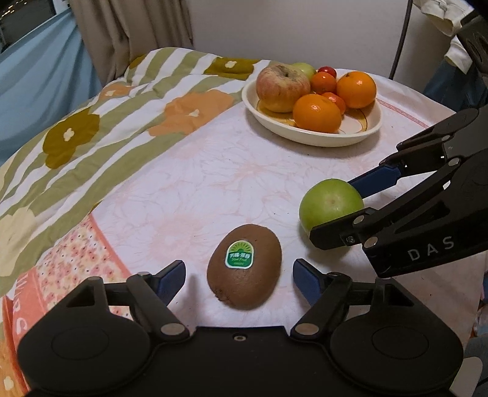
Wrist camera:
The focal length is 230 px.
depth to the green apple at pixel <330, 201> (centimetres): 14.9
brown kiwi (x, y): <242, 287>
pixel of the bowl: <304, 134>
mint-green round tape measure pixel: No mint-green round tape measure in this image
